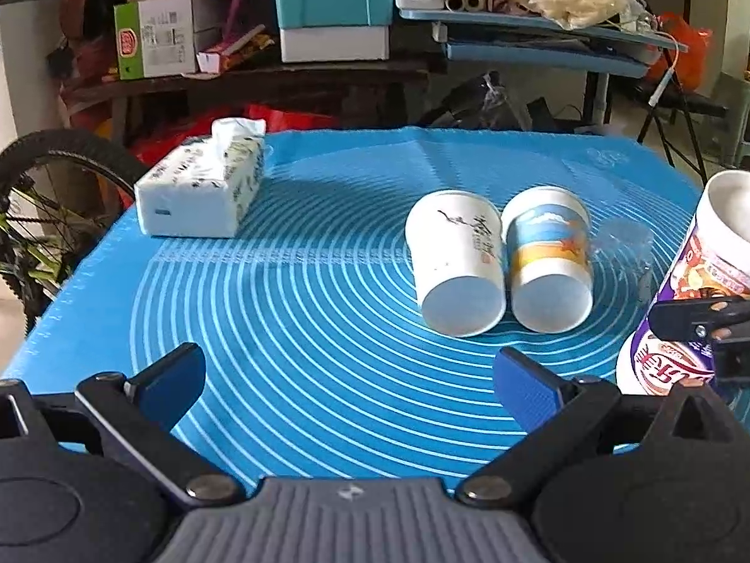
**Question:** If the green bicycle were packed so it is in the same image column as the white cup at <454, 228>, would that mean pushing it left?
**Answer:** No

**Question:** Towing the green bicycle and the white cup away from the lens together, is the white cup the trailing one?
**Answer:** Yes

**Question:** Switching this landscape shot to portrait by rotating it 90 degrees to the right, is the green bicycle above or below the white cup?
**Answer:** Above

**Question:** Would pulling the tissue box at <185, 199> to the left bring it closer to the centre of the photo?
**Answer:** No

**Question:** To put the tissue box at <185, 199> dead centre, is aiming the camera a bit more to the right the correct fix?
**Answer:** No

